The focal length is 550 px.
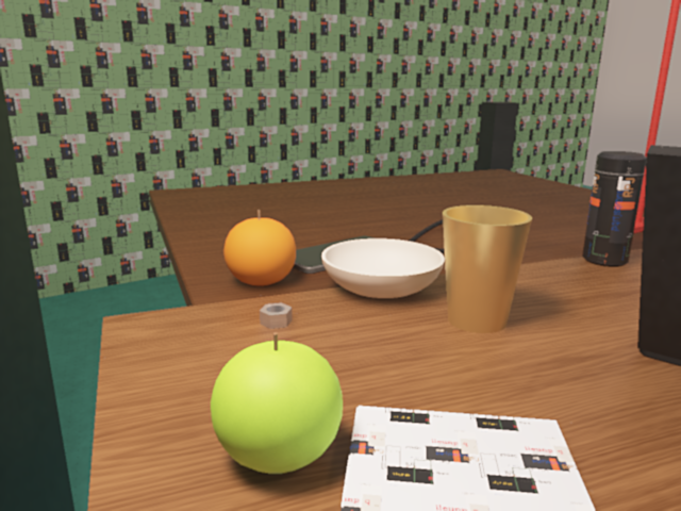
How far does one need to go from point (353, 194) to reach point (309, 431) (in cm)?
83.7

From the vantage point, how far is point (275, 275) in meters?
0.575

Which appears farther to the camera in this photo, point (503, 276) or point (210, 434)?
point (503, 276)

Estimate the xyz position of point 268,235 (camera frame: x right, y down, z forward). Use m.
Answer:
(-0.074, -0.020, 0.566)

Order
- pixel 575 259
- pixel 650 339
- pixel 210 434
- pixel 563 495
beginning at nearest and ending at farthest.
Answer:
pixel 563 495, pixel 210 434, pixel 650 339, pixel 575 259

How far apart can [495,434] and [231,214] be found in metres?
0.677

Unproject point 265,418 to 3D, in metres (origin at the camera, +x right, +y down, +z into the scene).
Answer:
(-0.038, 0.083, 0.278)

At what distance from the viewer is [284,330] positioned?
488 millimetres

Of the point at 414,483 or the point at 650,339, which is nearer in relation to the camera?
the point at 414,483

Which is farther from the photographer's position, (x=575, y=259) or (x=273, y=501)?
(x=575, y=259)

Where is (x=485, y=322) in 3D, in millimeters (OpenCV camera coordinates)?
(127, 58, 481)

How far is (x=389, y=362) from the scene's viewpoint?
0.434 m

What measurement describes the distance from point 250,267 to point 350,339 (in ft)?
0.485

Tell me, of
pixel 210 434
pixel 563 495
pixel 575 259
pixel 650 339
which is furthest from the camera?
pixel 575 259

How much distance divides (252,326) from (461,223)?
20.5 cm

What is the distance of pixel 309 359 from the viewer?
303 millimetres

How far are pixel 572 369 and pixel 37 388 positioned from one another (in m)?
0.920

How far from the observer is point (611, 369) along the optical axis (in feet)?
1.398

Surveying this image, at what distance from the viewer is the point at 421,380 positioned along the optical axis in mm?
408

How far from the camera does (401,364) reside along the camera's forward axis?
1.415 ft

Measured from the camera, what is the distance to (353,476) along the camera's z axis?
0.288 meters

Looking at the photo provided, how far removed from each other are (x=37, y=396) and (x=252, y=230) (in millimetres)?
659

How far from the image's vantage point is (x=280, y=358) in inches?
11.71
